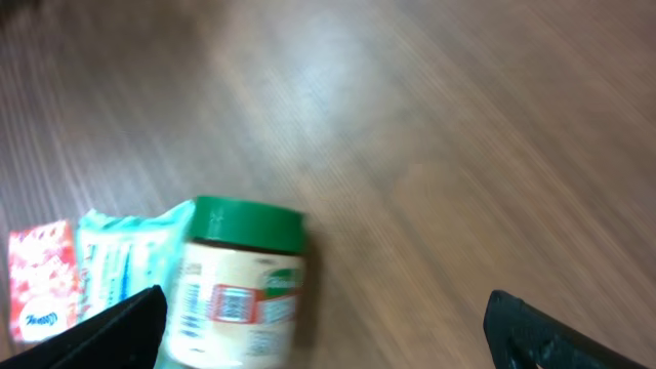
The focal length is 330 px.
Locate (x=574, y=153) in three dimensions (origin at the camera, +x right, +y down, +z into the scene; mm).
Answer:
(158, -19, 208)

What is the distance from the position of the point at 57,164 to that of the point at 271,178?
176 mm

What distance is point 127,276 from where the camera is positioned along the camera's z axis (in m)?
0.196

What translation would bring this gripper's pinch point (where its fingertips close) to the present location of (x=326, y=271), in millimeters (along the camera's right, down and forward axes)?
(1, 22, 122)

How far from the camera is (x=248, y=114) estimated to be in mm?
246

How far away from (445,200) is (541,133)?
76 millimetres

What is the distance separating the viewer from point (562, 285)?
0.196 meters

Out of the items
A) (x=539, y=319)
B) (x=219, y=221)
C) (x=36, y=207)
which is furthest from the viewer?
(x=36, y=207)

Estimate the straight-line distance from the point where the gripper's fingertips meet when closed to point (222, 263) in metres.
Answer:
0.081

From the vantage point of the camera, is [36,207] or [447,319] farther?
[36,207]

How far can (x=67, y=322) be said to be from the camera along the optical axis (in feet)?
0.667

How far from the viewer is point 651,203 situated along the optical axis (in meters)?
0.197

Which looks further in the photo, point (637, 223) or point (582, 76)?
point (582, 76)

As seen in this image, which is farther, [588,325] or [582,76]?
[582,76]

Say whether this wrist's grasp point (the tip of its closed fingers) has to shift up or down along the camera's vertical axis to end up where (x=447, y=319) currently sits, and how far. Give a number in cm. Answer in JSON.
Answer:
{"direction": "down", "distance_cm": 4.8}

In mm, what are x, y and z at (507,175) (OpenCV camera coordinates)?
(117, -5, 212)

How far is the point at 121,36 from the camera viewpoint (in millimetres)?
276

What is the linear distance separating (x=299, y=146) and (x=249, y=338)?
129 millimetres

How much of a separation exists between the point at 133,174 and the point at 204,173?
0.188 feet

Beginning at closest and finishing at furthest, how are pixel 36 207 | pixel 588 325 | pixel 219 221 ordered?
pixel 219 221, pixel 588 325, pixel 36 207

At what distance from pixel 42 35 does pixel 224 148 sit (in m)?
0.208

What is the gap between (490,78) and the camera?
0.739 ft

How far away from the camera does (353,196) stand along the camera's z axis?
223 mm

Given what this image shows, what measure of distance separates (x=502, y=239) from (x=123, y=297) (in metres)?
0.231

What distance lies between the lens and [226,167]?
0.788 feet

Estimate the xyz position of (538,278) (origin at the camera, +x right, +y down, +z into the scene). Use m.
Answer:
(0.128, 0.057, 0.198)

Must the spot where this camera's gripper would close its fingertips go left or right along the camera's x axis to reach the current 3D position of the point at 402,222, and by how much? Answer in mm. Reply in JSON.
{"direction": "right", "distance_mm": 50}
